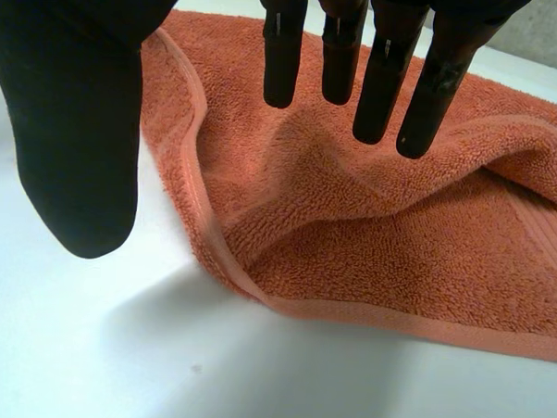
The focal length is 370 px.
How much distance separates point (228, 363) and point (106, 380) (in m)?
0.04

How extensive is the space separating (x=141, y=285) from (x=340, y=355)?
3.30 inches

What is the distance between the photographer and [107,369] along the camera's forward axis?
125mm

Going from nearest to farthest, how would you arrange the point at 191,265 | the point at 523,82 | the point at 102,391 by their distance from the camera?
1. the point at 102,391
2. the point at 191,265
3. the point at 523,82

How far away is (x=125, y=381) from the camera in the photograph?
0.404 ft

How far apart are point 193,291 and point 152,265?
0.02 meters

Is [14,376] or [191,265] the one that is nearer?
[14,376]

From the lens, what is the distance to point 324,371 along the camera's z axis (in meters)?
0.14

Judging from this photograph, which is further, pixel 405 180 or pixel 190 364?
pixel 405 180

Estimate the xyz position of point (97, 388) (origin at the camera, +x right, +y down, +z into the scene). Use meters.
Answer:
(-0.061, 0.060, 0.121)

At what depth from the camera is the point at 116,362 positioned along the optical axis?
0.416 ft

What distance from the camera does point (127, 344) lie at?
0.13 meters

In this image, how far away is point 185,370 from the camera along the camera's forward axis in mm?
128

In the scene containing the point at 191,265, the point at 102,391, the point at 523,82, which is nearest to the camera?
the point at 102,391

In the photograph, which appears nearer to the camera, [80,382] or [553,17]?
[80,382]

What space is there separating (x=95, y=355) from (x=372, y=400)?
3.93 inches

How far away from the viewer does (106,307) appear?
0.14 meters

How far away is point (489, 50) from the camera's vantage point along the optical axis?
62.3cm

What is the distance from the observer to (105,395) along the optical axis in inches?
4.71

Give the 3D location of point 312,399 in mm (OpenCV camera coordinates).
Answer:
(12, 67, 128)

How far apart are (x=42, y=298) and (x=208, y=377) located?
0.237ft

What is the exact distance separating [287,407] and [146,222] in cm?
10.0

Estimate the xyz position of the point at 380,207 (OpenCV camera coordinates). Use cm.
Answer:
(5.1, -0.1, 18.4)
